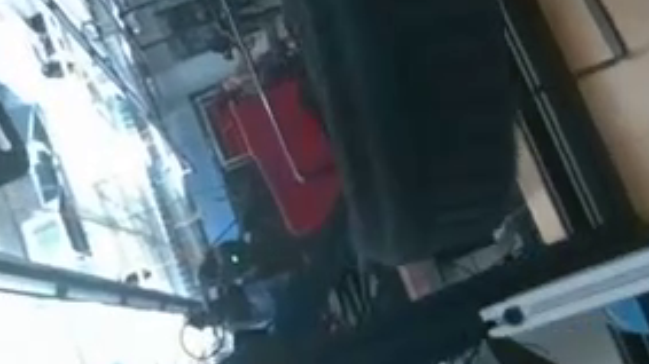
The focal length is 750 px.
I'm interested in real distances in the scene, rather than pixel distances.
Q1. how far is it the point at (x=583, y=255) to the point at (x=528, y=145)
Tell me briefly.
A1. Best guess: 0.115 meters.

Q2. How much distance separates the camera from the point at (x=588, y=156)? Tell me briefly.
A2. The point at (x=588, y=156) sits about 0.450 meters away.

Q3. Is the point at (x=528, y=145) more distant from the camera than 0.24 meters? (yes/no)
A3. Yes

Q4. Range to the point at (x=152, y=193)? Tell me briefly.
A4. It's roughly 3.860 meters from the lens.

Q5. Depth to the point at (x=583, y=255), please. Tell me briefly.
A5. Approximately 0.426 meters.

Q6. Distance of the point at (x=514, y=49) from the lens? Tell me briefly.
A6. Maybe 0.473 meters.

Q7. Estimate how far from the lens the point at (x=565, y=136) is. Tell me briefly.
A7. Roughly 0.452 meters from the viewpoint.

